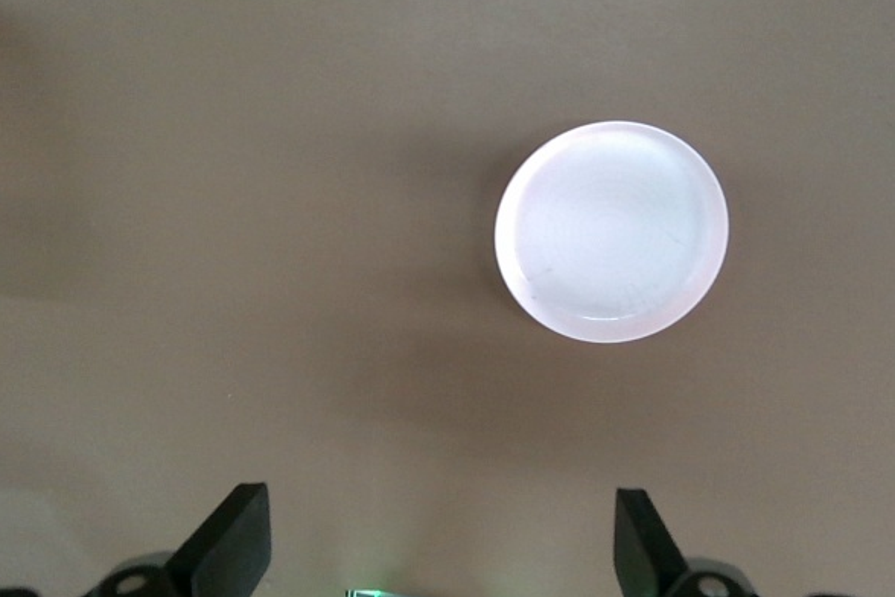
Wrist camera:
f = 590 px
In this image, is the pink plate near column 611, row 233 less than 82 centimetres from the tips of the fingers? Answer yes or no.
Yes.
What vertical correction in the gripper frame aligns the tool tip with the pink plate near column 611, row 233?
6.6 centimetres up.
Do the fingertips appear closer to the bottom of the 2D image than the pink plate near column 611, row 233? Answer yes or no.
Yes.
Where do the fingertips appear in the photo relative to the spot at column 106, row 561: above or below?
Above.
